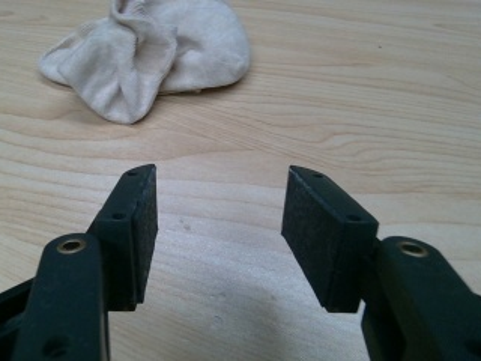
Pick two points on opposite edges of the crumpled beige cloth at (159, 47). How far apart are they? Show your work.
Actual size: about 11.4 cm
Edge pixels: (65, 85), (235, 17)
Size in the image = sqrt((235 - 65)^2 + (85 - 17)^2) = 183 px
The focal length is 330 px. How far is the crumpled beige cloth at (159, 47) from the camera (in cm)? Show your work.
Distance from the camera = focal length * actual size / size in the image = 330 * 11.4 / 183 = 20.6 cm
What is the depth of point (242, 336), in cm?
11.8
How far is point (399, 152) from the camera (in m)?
0.167
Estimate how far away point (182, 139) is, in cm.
18.0
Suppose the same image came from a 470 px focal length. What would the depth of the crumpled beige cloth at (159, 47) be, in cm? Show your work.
Distance from the camera = focal length * actual size / size in the image = 470 * 11.4 / 183 = 29.3 cm
